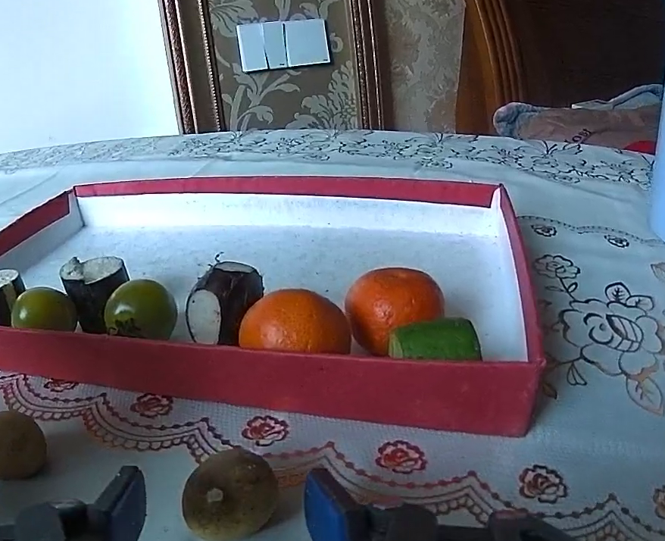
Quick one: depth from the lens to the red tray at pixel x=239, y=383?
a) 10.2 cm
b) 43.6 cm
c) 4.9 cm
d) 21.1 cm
d)
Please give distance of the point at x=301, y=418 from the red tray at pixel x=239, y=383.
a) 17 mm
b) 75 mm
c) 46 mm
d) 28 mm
d)
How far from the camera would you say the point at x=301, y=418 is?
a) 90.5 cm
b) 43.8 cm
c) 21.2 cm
c)
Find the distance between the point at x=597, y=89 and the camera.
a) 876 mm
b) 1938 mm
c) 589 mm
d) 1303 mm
d)
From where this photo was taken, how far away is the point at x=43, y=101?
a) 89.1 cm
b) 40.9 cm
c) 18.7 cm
a)
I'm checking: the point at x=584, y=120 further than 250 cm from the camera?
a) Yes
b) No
b)
